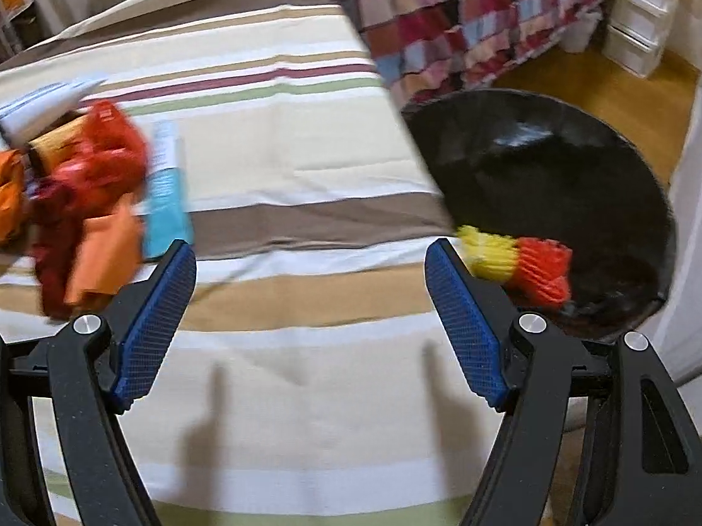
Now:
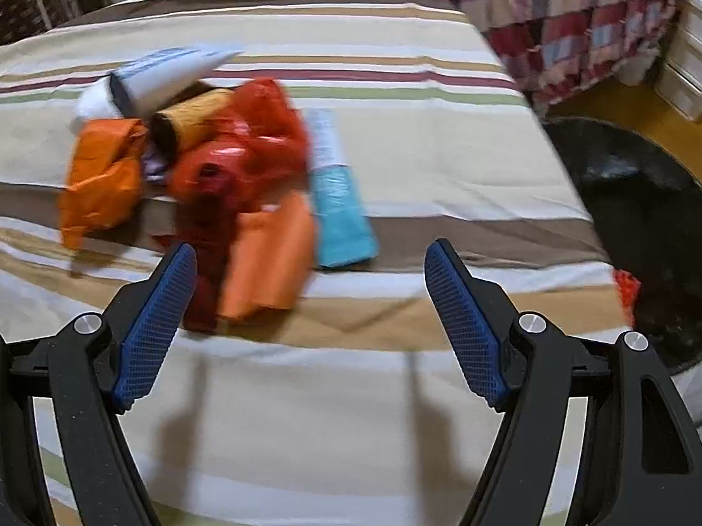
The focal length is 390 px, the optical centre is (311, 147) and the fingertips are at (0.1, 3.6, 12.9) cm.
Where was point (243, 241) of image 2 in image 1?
[88, 241]
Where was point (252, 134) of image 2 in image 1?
[95, 150]
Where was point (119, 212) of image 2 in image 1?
[6, 228]
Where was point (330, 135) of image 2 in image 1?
[168, 143]
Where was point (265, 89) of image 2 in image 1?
[101, 111]
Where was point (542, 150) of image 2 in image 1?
[388, 128]
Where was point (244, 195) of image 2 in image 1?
[89, 203]
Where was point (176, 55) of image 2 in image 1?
[48, 91]
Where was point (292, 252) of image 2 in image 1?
[113, 247]
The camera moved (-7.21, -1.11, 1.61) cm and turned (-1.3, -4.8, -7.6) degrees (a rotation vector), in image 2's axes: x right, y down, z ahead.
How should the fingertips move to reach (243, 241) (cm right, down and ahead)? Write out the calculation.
Same point in image 1: (88, 241)
Lens distortion: too large to triangulate
Depth by eye: about 15.9 cm
Right of the camera: about -2.9 cm
Down from the camera: about 4.0 cm
Offset = (right, down, depth) - fingertips = (-2.9, 4.0, 15.9) - (0.1, 3.6, 12.9) = (-3.0, 0.4, 3.0) cm
Between the fingers? no
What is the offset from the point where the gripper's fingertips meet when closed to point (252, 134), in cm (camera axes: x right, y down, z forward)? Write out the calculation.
Same point in image 1: (95, 150)
Lens distortion: too large to triangulate
Depth by eye: about 18.0 cm
Right of the camera = (x - centre x) * depth / focal length = (252 - 311) * 18.0 / 390 = -2.7 cm
Down from the camera = (y - centre y) * depth / focal length = (134 - 147) * 18.0 / 390 = -0.6 cm
Offset = (right, down, depth) - fingertips = (-2.7, -0.6, 18.0) - (0.1, 3.6, 12.9) = (-2.8, -4.2, 5.1) cm
Between the fingers? no
